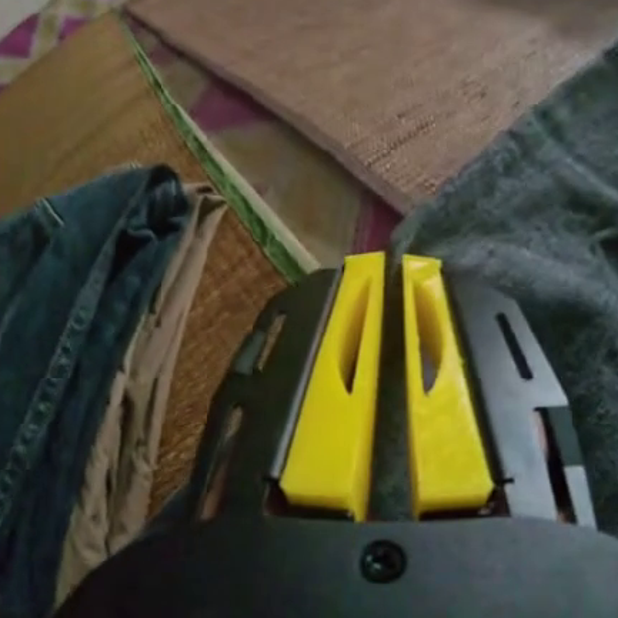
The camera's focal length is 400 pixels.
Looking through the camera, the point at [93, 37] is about ninety-six centimetres away.
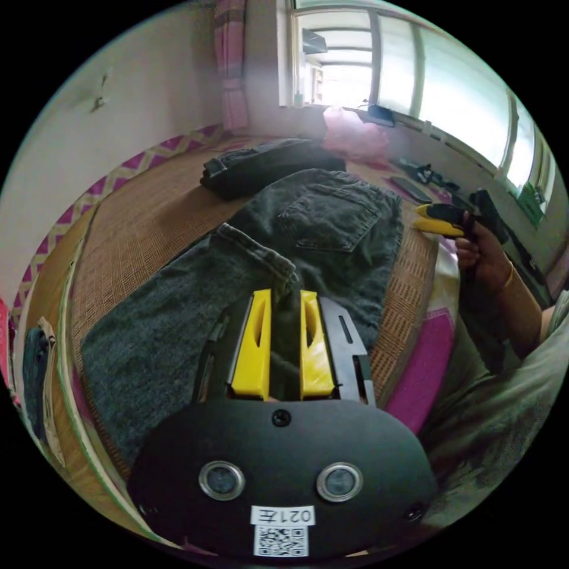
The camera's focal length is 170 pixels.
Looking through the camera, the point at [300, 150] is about forty-three centimetres away.
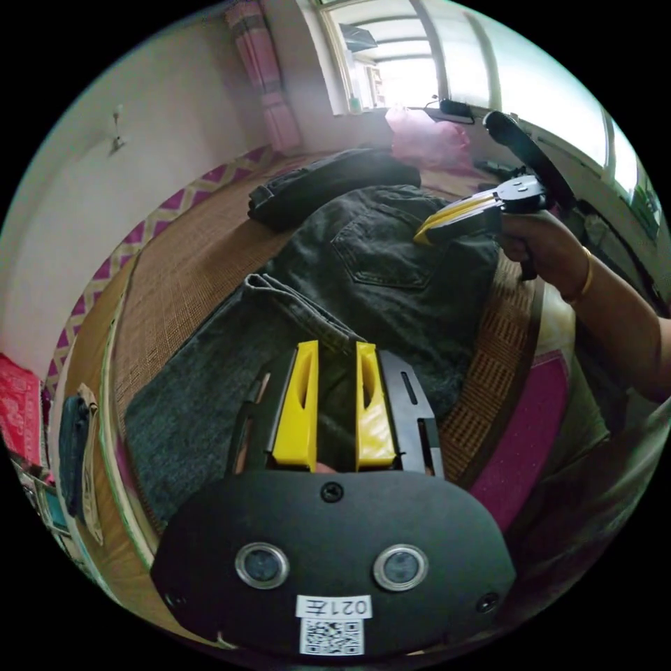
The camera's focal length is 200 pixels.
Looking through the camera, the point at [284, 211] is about thirty-eight centimetres away.
